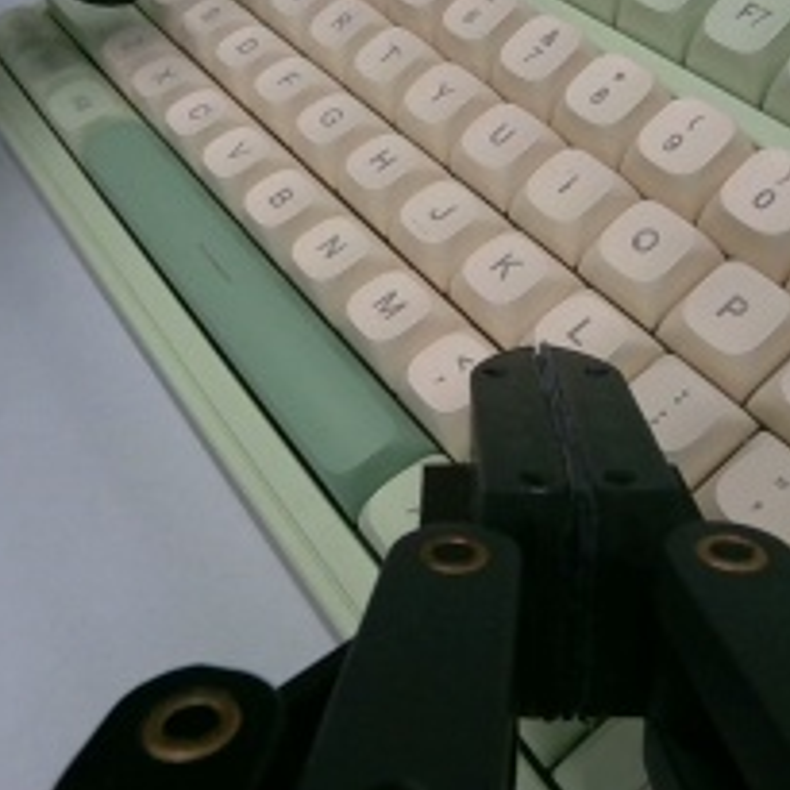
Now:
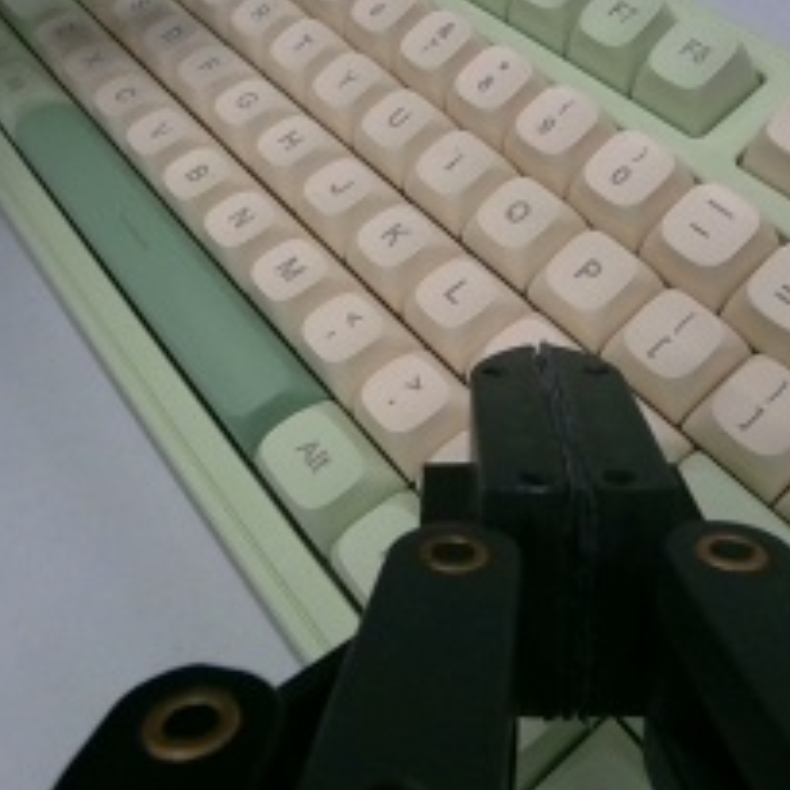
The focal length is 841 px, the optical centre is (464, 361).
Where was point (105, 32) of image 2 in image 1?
[175, 47]
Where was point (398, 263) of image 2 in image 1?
[512, 299]
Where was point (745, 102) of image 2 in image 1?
out of view
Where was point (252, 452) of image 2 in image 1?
[354, 512]
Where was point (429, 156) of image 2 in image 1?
[540, 177]
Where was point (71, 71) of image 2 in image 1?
[140, 88]
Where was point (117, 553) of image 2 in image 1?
[200, 612]
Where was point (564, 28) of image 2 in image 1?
[684, 33]
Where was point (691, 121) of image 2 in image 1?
out of view
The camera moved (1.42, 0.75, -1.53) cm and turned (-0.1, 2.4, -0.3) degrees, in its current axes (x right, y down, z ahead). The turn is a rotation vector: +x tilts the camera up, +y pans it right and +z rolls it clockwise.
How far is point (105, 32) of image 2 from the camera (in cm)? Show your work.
Same point in image 1: (175, 47)
Lens distortion: small
With the camera's turn undone = (175, 47) rotated by (0.1, -2.4, 0.3) degrees = (136, 39)
Parallax in x = 136 - 105 = 31 px
Pixels from centre = 136 - 464 = -328 px
Depth = (focal length · move right - pixels from centre · move ahead) / parallax = (841 · 1.42 - (-328) · (-1.53)) / 31 = (1194.22 - 501.84) / 31 = 692.38 / 31 = 22.3 cm
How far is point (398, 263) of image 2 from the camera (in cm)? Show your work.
Same point in image 1: (512, 299)
Lens distortion: small
With the camera's turn undone = (512, 299) rotated by (0.1, -2.4, 0.3) degrees = (477, 298)
Parallax in x = 477 - 398 = 79 px
Pixels from centre = 477 - 464 = 13 px
Depth = (focal length · move right - pixels from centre · move ahead) / parallax = (841 · 1.42 - 13 · (-1.53)) / 79 = (1194.22 - (-19.89)) / 79 = 1214.11 / 79 = 15.4 cm
